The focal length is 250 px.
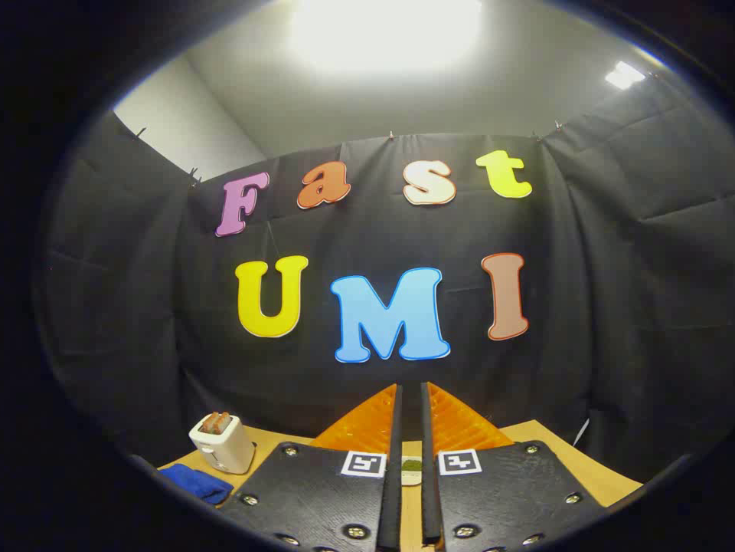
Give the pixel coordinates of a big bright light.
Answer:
(386,31)

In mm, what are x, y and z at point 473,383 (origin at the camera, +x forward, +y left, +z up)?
(647, -310, -378)

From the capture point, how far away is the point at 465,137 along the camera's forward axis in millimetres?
758

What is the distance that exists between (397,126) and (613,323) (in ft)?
6.181

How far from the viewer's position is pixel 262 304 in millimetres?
776

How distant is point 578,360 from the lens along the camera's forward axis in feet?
1.749

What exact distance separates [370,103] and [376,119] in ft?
0.548

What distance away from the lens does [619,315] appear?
435 mm

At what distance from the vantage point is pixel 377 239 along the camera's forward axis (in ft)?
2.442

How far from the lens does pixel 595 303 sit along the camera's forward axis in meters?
0.520

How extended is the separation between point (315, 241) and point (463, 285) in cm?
47.9

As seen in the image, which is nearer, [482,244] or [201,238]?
[482,244]

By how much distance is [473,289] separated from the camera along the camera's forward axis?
684 millimetres

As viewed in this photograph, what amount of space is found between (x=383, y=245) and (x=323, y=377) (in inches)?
19.55

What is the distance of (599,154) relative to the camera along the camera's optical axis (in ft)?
1.520

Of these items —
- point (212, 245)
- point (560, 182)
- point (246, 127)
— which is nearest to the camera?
point (560, 182)

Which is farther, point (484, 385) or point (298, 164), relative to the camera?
point (298, 164)

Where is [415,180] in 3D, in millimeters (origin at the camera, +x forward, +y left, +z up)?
(760, -144, 361)

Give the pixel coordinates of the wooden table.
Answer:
[592,472]
